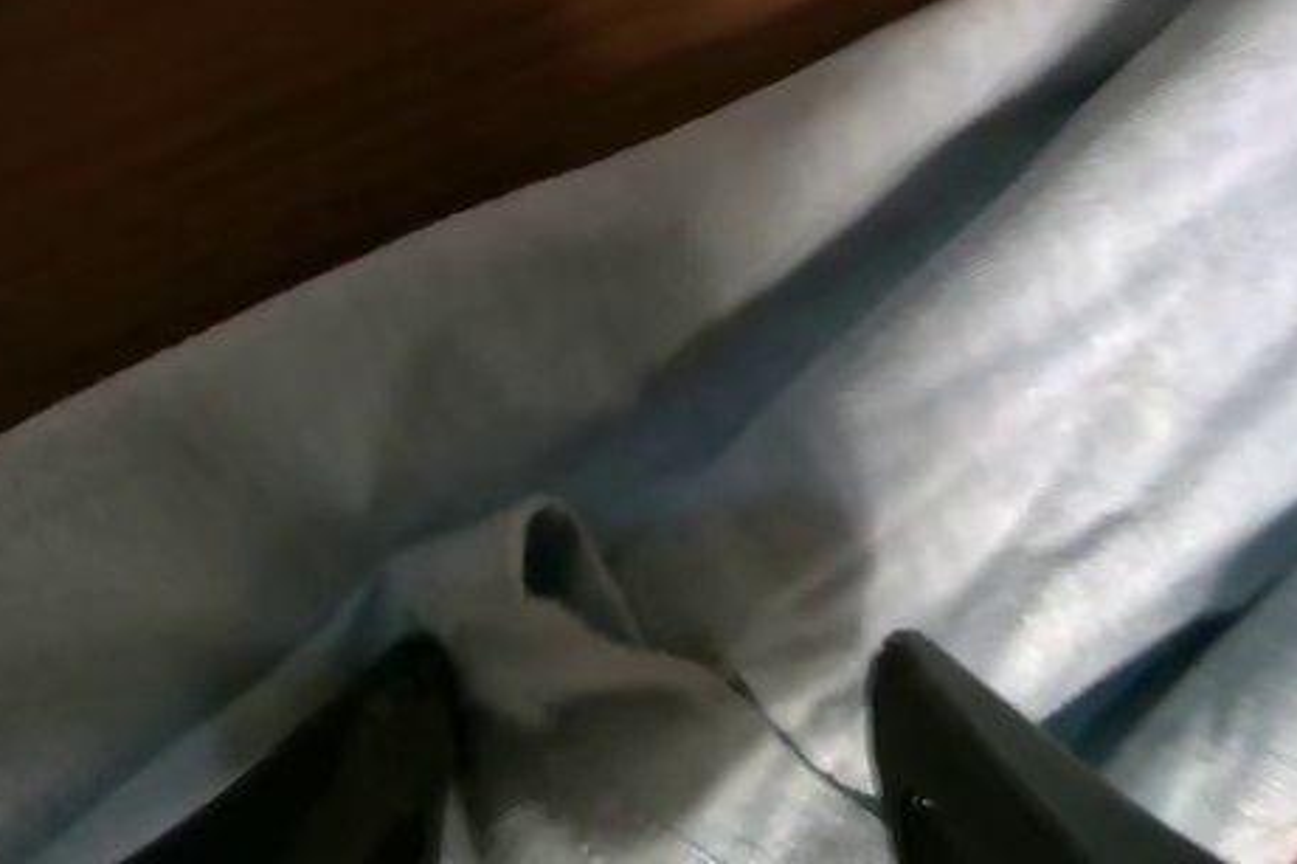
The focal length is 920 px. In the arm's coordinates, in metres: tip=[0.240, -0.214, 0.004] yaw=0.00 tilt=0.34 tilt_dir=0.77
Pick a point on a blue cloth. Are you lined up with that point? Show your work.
Blue cloth: pixel (572, 612)
Where the gripper would land: (651, 682)
Gap right in the image ~ -0.007 m
Gap up in the image ~ 0.007 m
Image right, in the arm's axes = (cos(yaw), sin(yaw)) = (cos(0.00), sin(0.00)) = (1.000, 0.000)
Image up, in the arm's axes = (-sin(yaw), cos(yaw)) = (0.000, 1.000)
Move = gap right * image right + gap up * image up = -0.007 * (1.000, 0.000) + 0.007 * (0.000, 1.000) = (-0.007, 0.007) m
Goal = tip + move = (0.240, -0.214) + (-0.007, 0.007) = (0.233, -0.207) m
Distance to move = sqrt((-0.007)**2 + 0.007**2) = 0.010 m
Lined up (within 0.02 m)? 0.010 < 0.02, so yes
